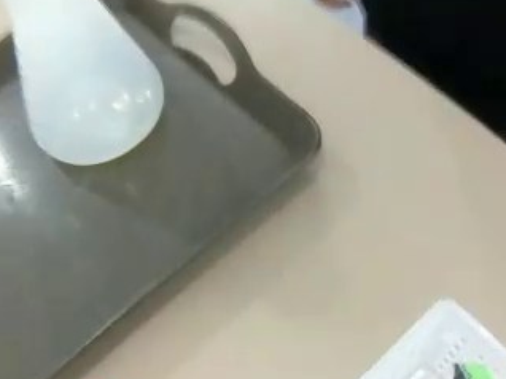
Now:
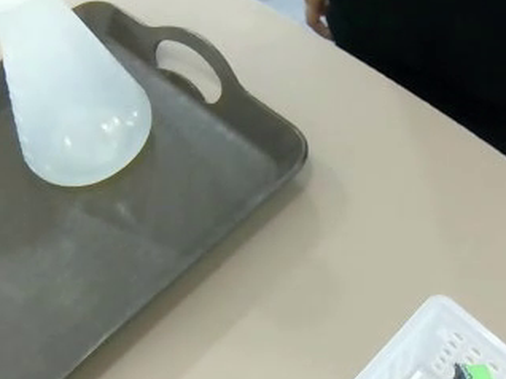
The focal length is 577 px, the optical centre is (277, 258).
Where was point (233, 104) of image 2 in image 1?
[247, 87]
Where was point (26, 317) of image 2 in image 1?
[30, 297]
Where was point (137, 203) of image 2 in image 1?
[147, 184]
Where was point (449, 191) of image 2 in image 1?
[461, 188]
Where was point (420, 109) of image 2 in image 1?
[436, 101]
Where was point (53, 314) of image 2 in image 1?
[58, 295]
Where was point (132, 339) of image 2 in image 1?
[137, 324]
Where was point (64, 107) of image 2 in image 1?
[75, 86]
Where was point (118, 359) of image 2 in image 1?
[122, 343]
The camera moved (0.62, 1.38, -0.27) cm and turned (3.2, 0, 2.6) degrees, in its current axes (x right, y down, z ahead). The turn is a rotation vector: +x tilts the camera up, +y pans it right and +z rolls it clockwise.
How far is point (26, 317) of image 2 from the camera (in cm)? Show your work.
Same point in image 1: (30, 297)
Lens distortion: too large to triangulate
Depth ≈ 37.1 cm
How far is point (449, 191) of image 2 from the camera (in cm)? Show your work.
Same point in image 1: (461, 188)
Lens distortion: too large to triangulate
Depth ≈ 39.2 cm
